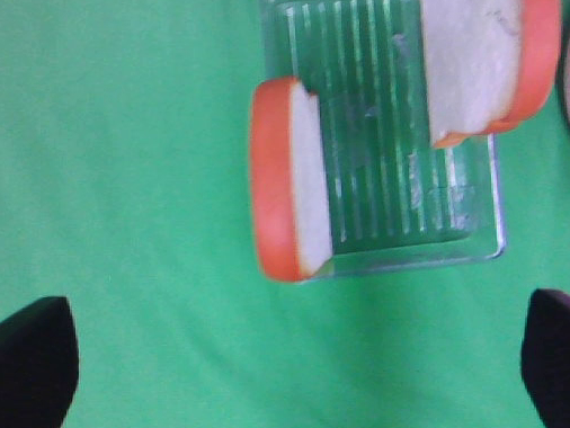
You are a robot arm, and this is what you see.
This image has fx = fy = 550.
What's the straight distance from the point at [207, 125] over to the point at [6, 154]? I need it in inches.
=> 5.4 inches
How far is the point at [263, 251] from where the picture was taken? I need it in inches.
=> 10.0 inches
How far off is the point at [543, 391] from the point at [170, 145]? I need it in inches.
=> 12.1 inches
the camera and the point at [207, 125] less than 20 inches apart?
=> Yes
Can you tell how far the point at [170, 145] is from the camera? I need it in inches.
=> 15.0 inches
Determine whether the point at [543, 391] or the point at [523, 249] is closer to the camera.
=> The point at [543, 391]
what is distance of the point at [219, 85] to the camera
I need it in inches.
=> 14.8 inches
